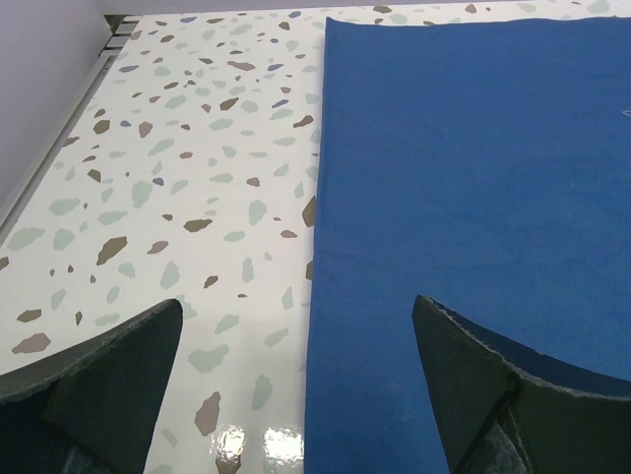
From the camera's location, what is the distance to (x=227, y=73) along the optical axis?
37.9 cm

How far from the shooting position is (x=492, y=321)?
0.213 meters

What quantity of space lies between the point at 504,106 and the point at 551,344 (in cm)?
19.8

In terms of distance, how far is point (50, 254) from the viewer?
0.875 ft

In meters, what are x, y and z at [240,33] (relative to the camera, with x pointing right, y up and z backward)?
(-0.080, 0.218, -0.424)

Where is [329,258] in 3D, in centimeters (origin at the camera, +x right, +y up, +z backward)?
(0.9, -1.4, -24.4)

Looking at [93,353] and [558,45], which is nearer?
[93,353]

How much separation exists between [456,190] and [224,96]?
22.1 cm

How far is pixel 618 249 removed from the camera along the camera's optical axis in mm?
232

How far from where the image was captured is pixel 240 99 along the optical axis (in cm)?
35.3

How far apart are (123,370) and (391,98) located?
0.971ft

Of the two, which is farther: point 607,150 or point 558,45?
point 558,45

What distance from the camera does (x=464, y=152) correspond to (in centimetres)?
28.9

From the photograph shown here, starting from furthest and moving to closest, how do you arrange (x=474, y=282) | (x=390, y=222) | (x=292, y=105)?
(x=292, y=105) → (x=390, y=222) → (x=474, y=282)

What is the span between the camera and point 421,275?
0.233 meters

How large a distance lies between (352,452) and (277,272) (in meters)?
0.109

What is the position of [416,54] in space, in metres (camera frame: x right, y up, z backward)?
(0.093, 0.168, -0.364)

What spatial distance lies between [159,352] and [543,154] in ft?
0.926

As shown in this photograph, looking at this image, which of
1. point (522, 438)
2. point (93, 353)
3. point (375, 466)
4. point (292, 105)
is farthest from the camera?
point (292, 105)

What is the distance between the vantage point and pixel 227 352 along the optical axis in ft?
0.715

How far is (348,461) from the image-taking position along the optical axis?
0.179 meters

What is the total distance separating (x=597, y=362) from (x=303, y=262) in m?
0.167

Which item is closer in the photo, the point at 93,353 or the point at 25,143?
the point at 93,353
